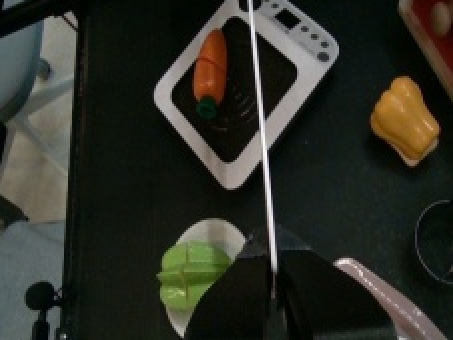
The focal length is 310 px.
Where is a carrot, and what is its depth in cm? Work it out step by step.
Position in the image: (214, 67)
Edge pixels: (194, 74), (226, 74)
Size in the image = 226 - 194 = 32 px
Real size ≈ 4.1 cm
Distance from the camera = focal length × real size / size in the image = 310 × 4.1 / 32 = 39.7 cm
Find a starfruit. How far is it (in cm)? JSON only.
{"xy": [200, 277], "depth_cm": 31.4}
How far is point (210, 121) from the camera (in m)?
0.411
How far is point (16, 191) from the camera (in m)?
1.166
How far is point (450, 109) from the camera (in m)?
0.363
